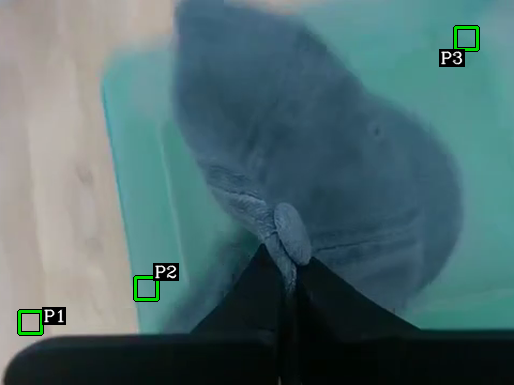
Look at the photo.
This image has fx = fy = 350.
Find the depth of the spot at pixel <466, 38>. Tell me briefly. About 23.8 centimetres from the camera.
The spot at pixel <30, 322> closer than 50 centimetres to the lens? Yes.
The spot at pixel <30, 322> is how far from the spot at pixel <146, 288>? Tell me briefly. It's about 9.0 centimetres.
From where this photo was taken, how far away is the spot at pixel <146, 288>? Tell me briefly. Somewhere near 23.2 centimetres.
